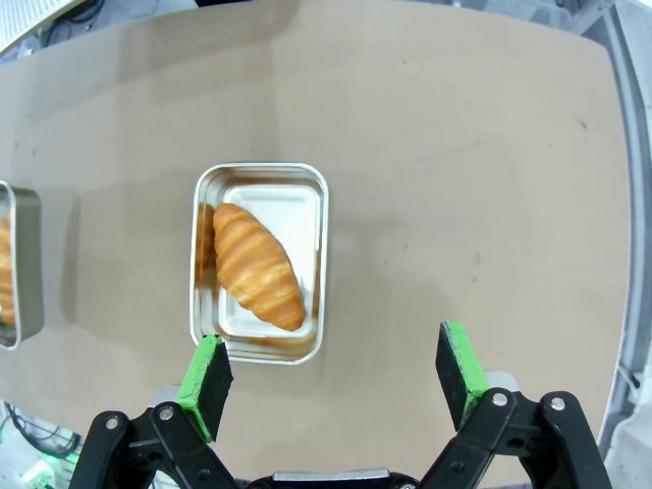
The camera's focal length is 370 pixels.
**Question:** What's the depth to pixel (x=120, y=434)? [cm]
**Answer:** The camera is 7.7 cm from pixel (x=120, y=434).

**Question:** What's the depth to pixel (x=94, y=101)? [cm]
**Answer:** The camera is 39.9 cm from pixel (x=94, y=101).

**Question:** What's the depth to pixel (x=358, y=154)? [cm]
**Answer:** The camera is 38.3 cm from pixel (x=358, y=154).

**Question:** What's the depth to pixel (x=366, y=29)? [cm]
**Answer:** The camera is 38.0 cm from pixel (x=366, y=29).

